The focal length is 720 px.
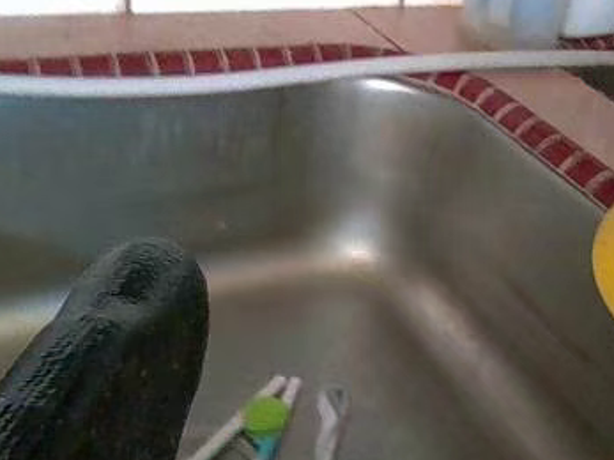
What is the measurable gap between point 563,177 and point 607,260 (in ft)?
0.703

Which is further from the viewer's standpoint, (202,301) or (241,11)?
(241,11)

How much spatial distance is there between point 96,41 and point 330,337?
21.2 cm

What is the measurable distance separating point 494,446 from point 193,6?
0.318 meters

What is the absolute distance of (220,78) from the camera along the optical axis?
38.3cm

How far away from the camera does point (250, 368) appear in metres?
0.411

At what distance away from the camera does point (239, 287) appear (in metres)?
0.450

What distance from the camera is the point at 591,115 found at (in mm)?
384

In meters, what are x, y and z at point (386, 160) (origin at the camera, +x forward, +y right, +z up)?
(0.434, 0.049, 0.043)

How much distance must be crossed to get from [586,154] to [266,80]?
17.3 cm

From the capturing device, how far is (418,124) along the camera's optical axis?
0.418m

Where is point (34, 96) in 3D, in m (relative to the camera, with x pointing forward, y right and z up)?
(0.358, -0.130, 0.064)

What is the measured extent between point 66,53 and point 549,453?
0.328 metres

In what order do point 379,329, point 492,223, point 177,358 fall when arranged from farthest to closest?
point 379,329
point 492,223
point 177,358

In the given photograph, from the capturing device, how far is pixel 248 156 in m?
0.418

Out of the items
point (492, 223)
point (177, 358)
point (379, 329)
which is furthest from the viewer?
point (379, 329)

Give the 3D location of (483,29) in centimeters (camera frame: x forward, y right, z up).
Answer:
(43.2, 11.0, 12.4)

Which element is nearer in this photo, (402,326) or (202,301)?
(202,301)

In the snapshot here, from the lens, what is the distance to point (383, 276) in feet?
1.503

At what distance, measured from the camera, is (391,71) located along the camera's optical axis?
0.406 m

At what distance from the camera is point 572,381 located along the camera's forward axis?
0.352 meters

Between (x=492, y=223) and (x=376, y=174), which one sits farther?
(x=376, y=174)

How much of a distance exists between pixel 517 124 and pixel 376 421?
0.181 metres
